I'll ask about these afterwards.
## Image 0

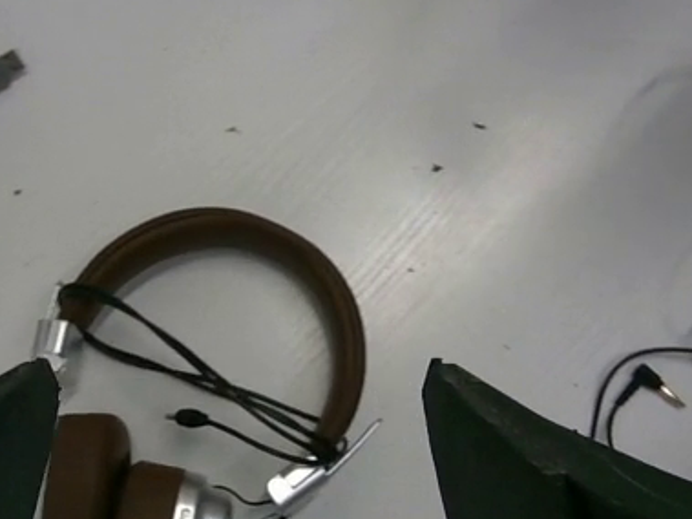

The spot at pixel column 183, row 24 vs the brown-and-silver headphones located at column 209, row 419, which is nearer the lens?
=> The brown-and-silver headphones located at column 209, row 419
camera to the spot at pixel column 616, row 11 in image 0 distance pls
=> About 42.0 cm
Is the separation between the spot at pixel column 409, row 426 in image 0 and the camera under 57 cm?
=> Yes
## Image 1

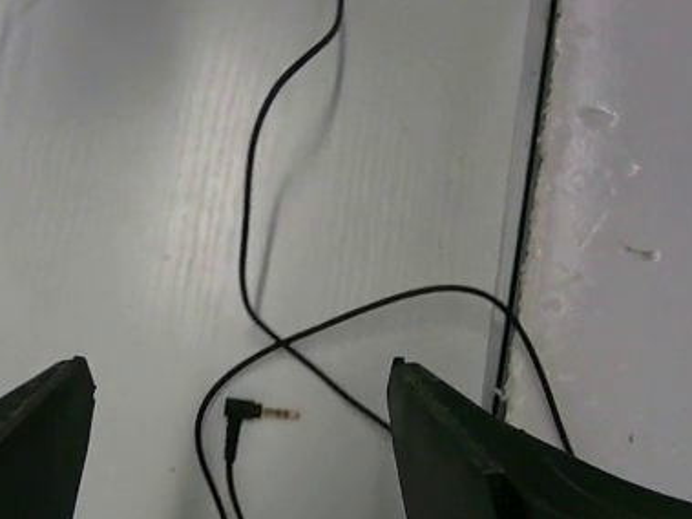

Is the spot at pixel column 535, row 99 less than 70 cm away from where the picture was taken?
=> Yes
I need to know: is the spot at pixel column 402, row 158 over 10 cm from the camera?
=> Yes
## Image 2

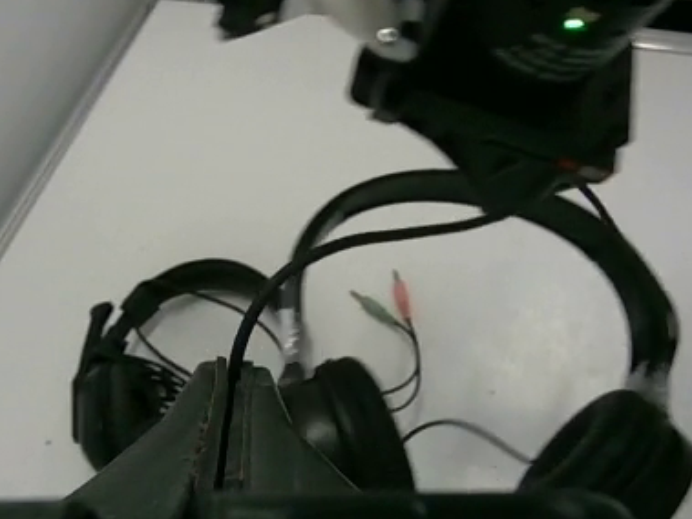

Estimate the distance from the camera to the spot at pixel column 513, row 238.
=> About 55.1 cm
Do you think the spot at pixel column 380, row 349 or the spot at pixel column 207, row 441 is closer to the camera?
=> The spot at pixel column 207, row 441
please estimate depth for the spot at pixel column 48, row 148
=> About 74.6 cm
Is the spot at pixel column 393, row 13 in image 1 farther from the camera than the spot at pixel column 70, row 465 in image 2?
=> No
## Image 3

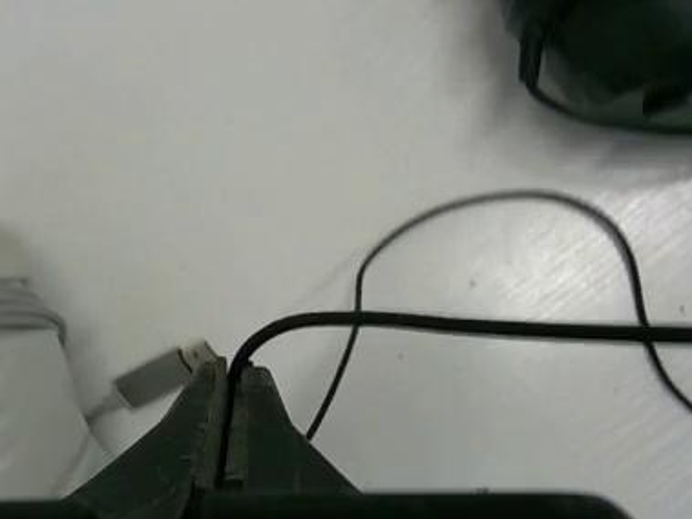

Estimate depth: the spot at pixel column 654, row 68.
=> About 23.7 cm
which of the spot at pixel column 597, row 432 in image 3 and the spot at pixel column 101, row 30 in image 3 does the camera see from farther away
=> The spot at pixel column 101, row 30 in image 3
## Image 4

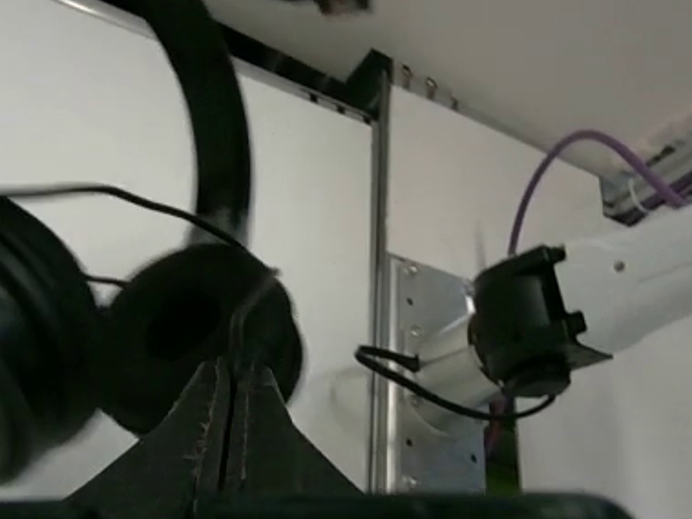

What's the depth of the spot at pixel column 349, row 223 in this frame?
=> About 62.2 cm
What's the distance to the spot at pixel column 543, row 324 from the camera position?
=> About 43.8 cm
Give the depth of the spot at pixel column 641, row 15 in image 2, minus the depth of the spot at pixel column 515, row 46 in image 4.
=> -50.6 cm
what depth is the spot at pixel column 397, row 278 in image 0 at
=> About 37.4 cm
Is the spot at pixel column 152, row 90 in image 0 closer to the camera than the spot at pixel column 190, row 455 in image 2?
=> No
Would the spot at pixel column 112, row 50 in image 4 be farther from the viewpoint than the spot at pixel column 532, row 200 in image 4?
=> No
